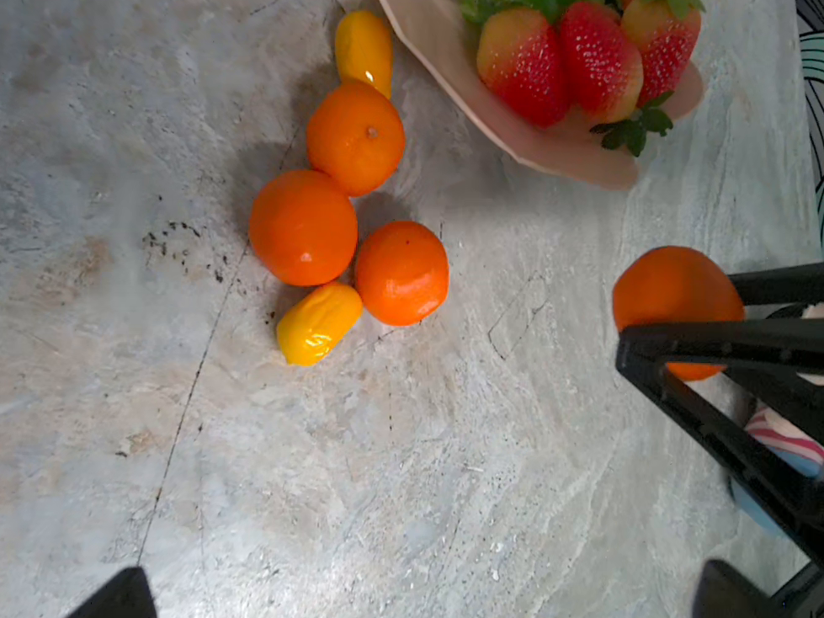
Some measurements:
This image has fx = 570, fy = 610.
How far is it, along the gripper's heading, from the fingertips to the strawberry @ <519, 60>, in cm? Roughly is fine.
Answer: 22
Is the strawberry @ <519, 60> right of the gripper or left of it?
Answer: right
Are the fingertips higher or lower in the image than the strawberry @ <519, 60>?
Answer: lower
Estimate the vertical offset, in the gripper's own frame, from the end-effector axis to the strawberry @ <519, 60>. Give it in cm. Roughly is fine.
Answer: up: 5
